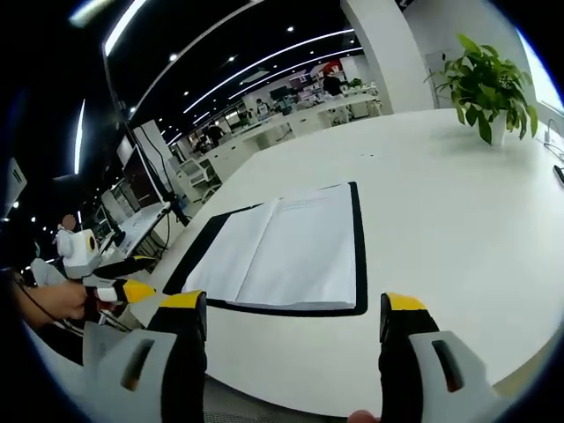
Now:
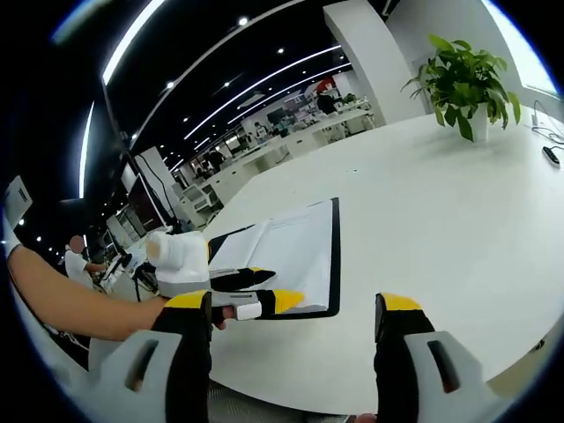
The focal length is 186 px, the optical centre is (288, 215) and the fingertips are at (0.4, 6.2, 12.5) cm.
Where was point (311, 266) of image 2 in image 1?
[333, 256]
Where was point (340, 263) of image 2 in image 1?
[365, 255]
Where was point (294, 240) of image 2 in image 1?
[310, 224]
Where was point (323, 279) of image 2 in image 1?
[348, 273]
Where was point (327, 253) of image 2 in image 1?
[350, 242]
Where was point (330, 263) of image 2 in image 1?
[354, 253]
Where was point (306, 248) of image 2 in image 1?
[325, 234]
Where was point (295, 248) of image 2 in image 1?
[312, 234]
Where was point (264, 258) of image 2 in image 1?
[276, 243]
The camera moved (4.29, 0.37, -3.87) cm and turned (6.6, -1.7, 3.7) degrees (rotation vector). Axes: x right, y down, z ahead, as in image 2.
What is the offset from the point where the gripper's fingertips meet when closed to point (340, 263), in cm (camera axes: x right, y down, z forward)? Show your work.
Same point in image 1: (365, 255)
Lens distortion: too large to triangulate
Depth by eye ~ 28.6 cm
Right of the camera ~ 8.3 cm
Down from the camera ~ 7.9 cm
Offset = (right, down, depth) - fingertips = (8.3, 7.9, 28.6) - (0.4, 6.2, 12.5) = (7.9, 1.7, 16.1) cm
Between the fingers? no
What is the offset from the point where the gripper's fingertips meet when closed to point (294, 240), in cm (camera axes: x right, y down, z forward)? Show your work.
Same point in image 1: (310, 224)
Lens distortion: small
With the camera's turn undone = (310, 224) rotated by (-6.6, 1.7, -3.7) degrees = (317, 244)
Shift in x = 317 - 294 = 23 px
Pixels from centre = 317 - 288 = 29 px
Depth = (focal length * move right - pixels from centre * move ahead) / shift = (186 * 4.29 - 29 * (-3.87)) / 23 = (797.94 - (-112.23)) / 23 = 910.17 / 23 = 39.6 cm
Right of the camera = (x - centre x) * depth / focal length = (294 - 288) * 39.6 / 186 = 1.3 cm
Down from the camera = (y - centre y) * depth / focal length = (240 - 215) * 39.6 / 186 = 5.3 cm
Offset = (right, down, depth) - fingertips = (1.3, 5.3, 39.6) - (0.4, 6.2, 12.5) = (0.9, -0.9, 27.1) cm
Between the fingers? no
